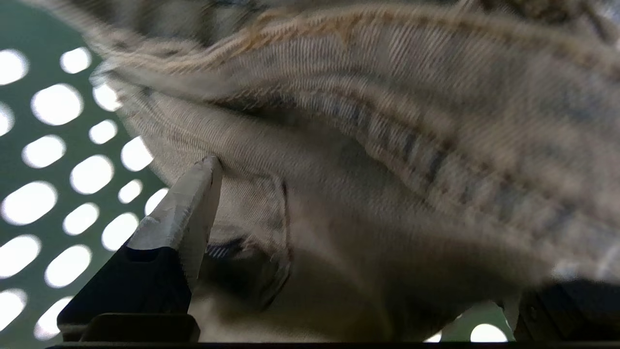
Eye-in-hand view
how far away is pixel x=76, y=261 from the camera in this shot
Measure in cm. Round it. Somewhere near 18 cm.
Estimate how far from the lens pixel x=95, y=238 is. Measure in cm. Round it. Around 18 cm.
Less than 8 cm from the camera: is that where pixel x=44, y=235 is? no
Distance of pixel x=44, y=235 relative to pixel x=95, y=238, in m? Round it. 0.02 m or so.
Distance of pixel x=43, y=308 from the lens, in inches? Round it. It's 7 in away.
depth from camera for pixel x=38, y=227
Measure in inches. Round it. Close to 7 in.
